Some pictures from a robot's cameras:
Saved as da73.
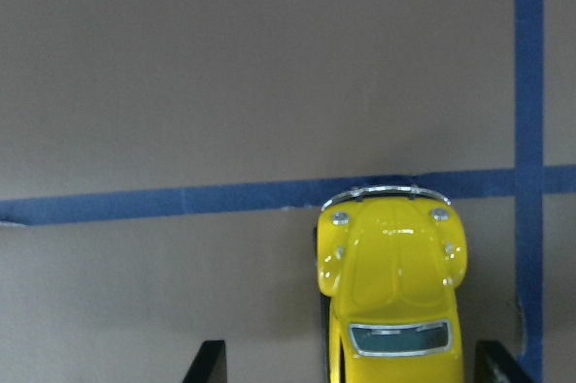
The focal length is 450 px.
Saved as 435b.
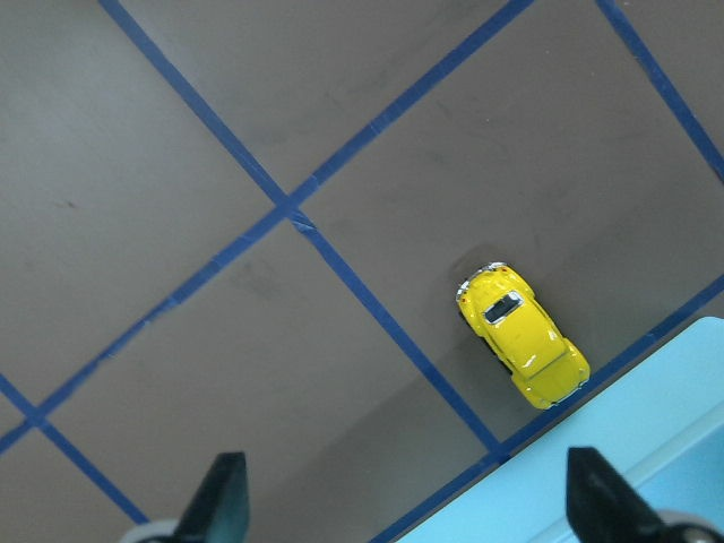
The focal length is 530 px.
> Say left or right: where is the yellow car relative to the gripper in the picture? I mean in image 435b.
right
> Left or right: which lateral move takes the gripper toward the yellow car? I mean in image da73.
right
